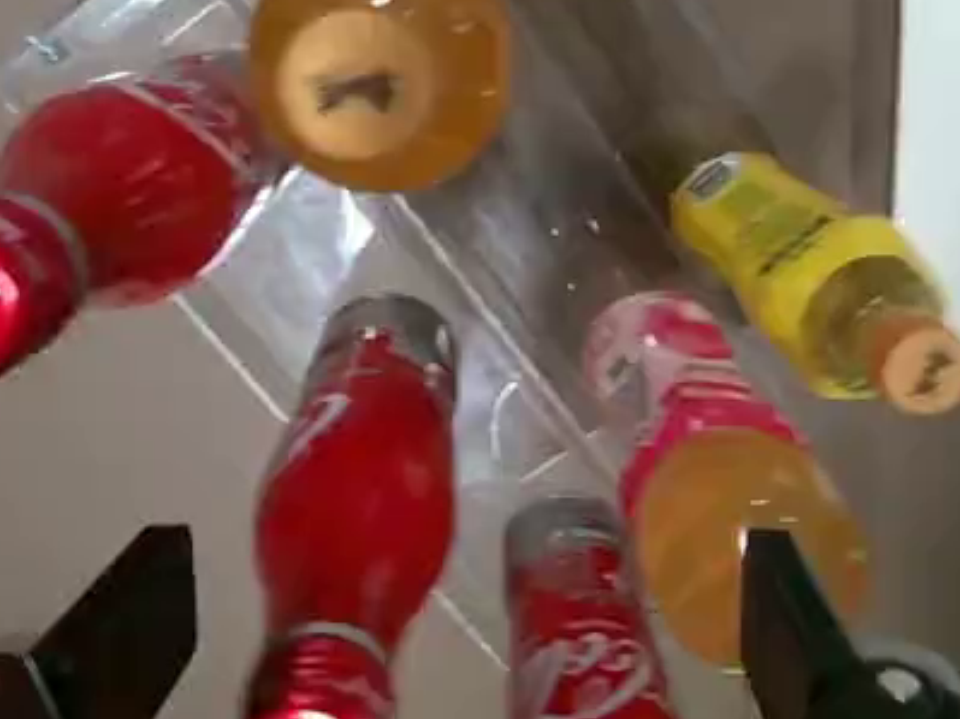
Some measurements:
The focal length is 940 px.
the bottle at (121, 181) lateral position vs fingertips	2.8 inches to the left
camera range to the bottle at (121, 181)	7.1 inches
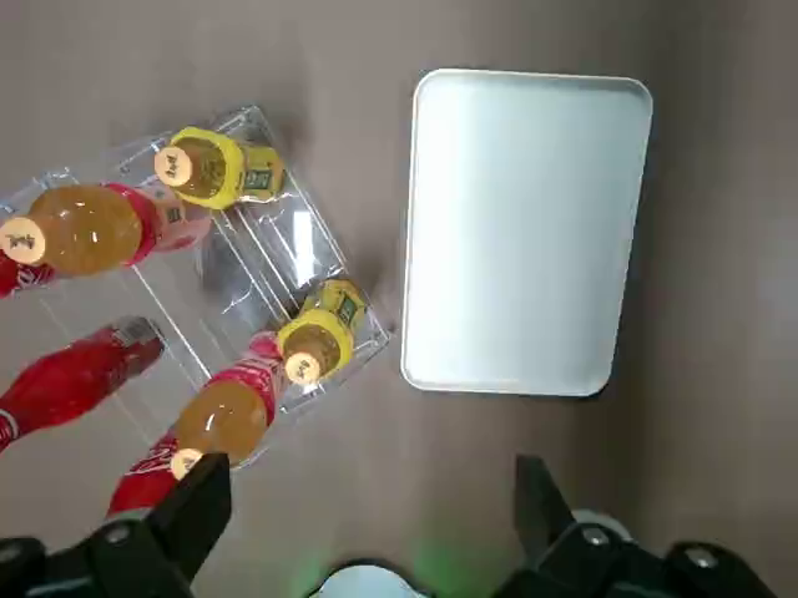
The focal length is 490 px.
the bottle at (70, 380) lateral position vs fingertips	9.3 inches to the left
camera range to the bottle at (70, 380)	13.8 inches
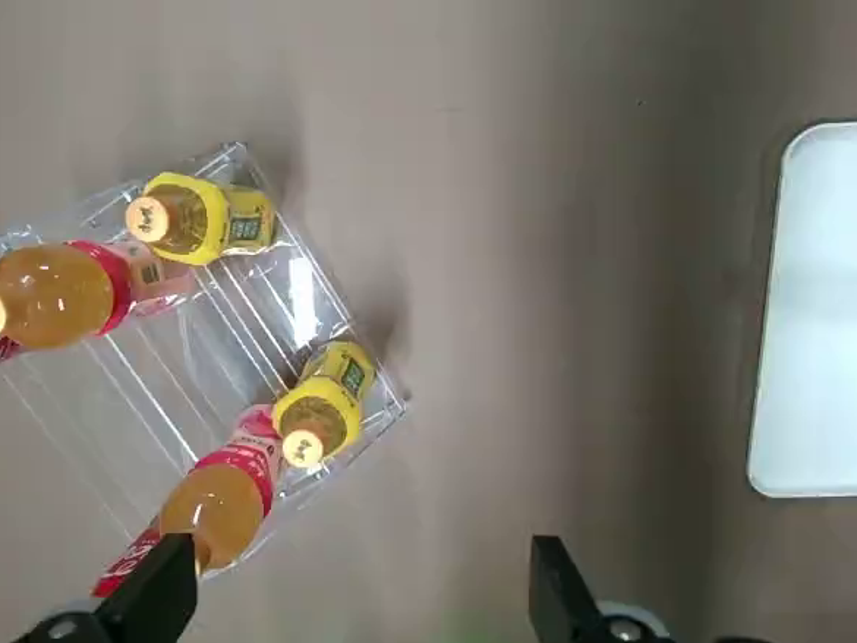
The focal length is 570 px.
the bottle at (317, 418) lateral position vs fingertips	2.1 inches to the left
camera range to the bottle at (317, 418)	16.2 inches
